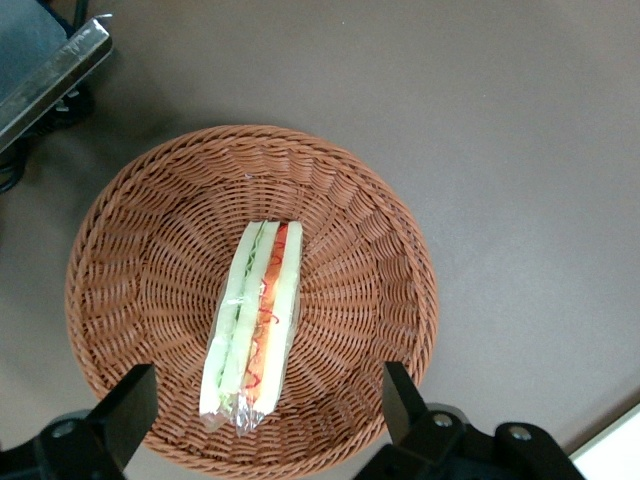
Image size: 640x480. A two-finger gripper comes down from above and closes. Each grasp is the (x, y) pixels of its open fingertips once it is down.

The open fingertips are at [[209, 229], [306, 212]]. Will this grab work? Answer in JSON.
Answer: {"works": false, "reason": "slips"}

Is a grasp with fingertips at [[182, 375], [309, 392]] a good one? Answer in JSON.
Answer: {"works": true}

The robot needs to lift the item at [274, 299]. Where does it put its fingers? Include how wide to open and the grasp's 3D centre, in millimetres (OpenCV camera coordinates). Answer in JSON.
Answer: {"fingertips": [[188, 382], [309, 377]], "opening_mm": 82, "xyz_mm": [-50, 90, 258]}

